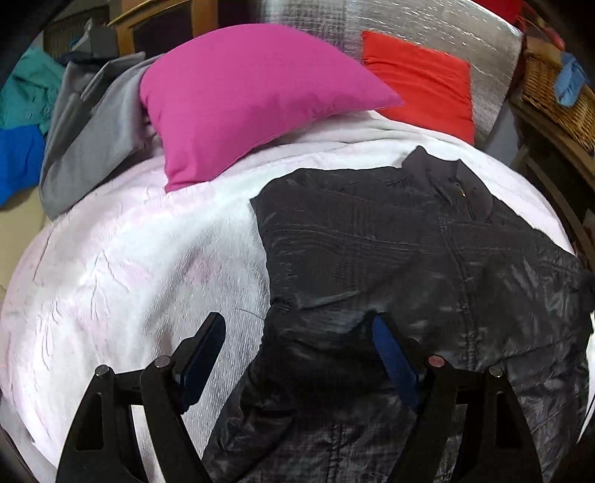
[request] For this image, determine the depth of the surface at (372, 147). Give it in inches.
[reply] 12.8in
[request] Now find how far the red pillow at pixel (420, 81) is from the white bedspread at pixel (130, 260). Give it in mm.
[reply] 800mm
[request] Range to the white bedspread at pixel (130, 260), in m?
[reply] 0.192m
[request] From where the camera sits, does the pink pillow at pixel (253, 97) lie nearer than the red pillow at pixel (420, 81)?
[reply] yes
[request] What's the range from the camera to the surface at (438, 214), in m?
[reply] 0.219m
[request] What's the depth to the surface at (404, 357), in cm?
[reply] 7.1cm
